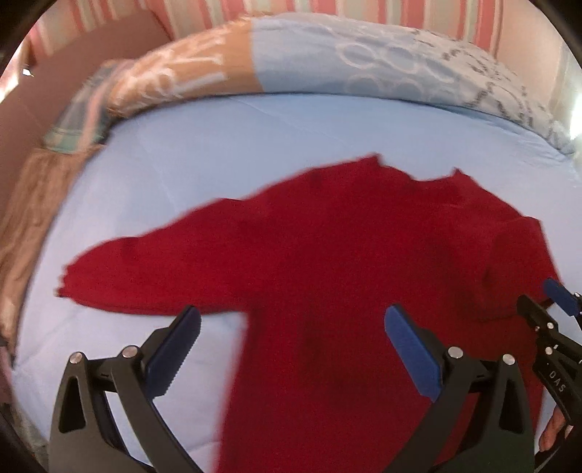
How far from the camera would you say the surface at <467, 221> is?
(A) 10.2cm
(B) 20.9cm
(C) 5.0cm
Answer:
(B) 20.9cm
Nearer to camera: the surface at <407, 185>, or the surface at <398, 70>?
(A) the surface at <407, 185>
(B) the surface at <398, 70>
Answer:
(A) the surface at <407, 185>
In terms of distance from the camera, does the surface at <373, 186> exceed the surface at <172, 111>?
(A) Yes
(B) No
Answer:
(B) No
What's the distance from my viewpoint to the surface at <127, 334>?
(A) 34.0cm
(B) 19.8cm
Answer:
(B) 19.8cm
Is distance camera to the surface at <260, 72> smaller than 20cm?
(A) No
(B) Yes
Answer:
(A) No
